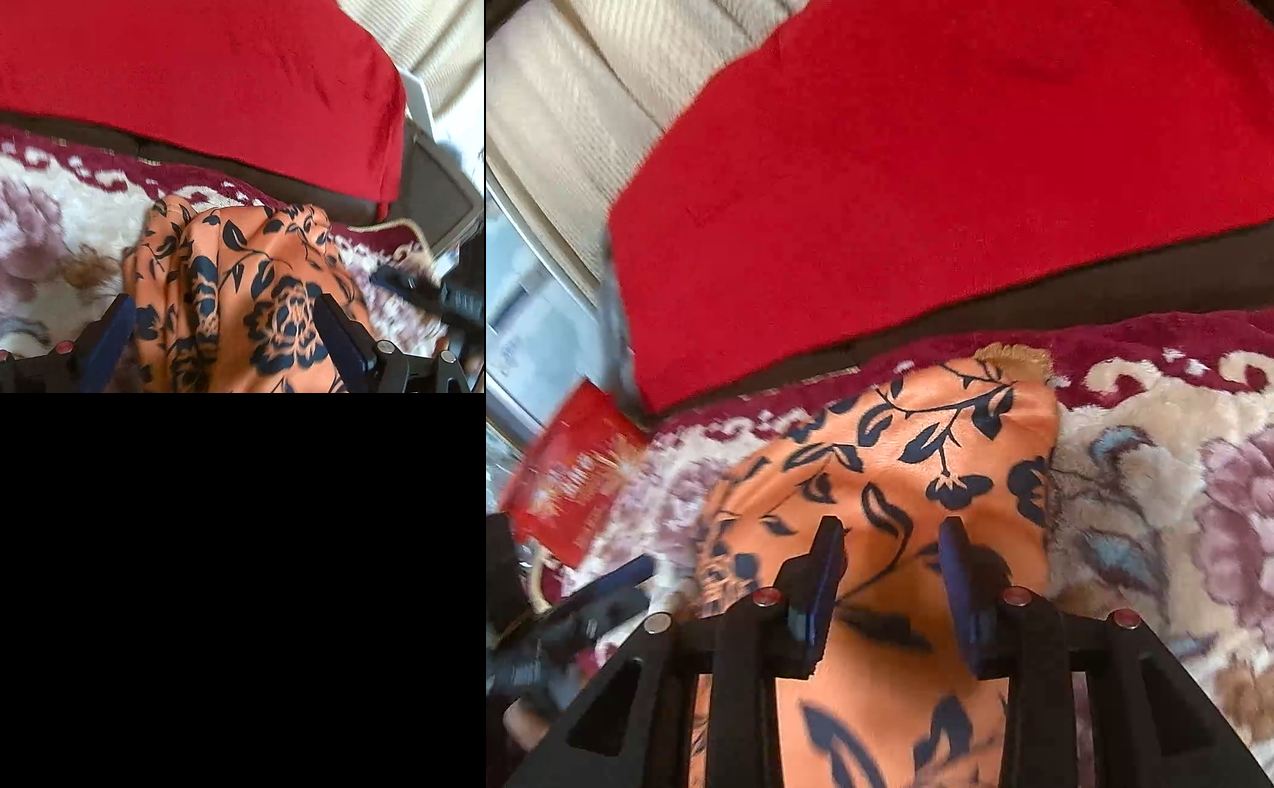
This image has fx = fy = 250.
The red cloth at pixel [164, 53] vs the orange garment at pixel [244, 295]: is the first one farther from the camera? yes
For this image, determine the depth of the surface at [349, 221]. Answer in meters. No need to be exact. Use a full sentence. The distance between the lens and the surface at [349, 221] is 0.66 meters.
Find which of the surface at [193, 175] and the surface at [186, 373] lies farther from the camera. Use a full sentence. Of the surface at [193, 175] and the surface at [186, 373], the more remote from the camera is the surface at [193, 175].
